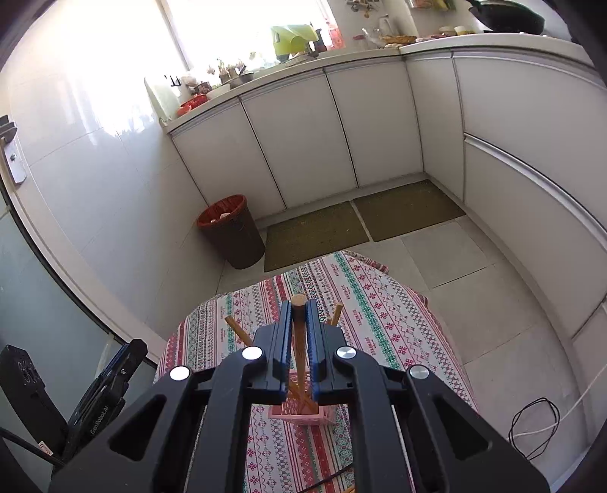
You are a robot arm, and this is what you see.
Q: Does the surface at (313, 444) or the surface at (271, 171) sit farther from the camera?
A: surface at (271, 171)
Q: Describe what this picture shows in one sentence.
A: Black robotic gripper arms hold a wooden stick above a small pink container on a table with a patterned cloth, in a kitchen with pale cabinets and a curved-looking counter.
Q: Which object has the greater depth, the round-ended wooden stick at pixel (299, 303) or the surface at (260, 272)?
A: surface at (260, 272)
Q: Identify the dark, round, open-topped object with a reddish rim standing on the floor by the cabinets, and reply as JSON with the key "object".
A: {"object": "trash bin"}
Q: What's the depth of the surface at (442, 106) in this frame? Use inches. Number only.
A: 26.6
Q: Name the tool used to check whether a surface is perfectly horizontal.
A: A spirit level
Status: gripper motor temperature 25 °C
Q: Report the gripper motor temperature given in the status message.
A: 25 °C
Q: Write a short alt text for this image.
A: A robot gripper works over a cloth-covered table in a bright kitchen.
Q: Compute the depth difference, the surface at (269, 167) minus the surface at (483, 235). Use inches. Number only.
A: 13.2
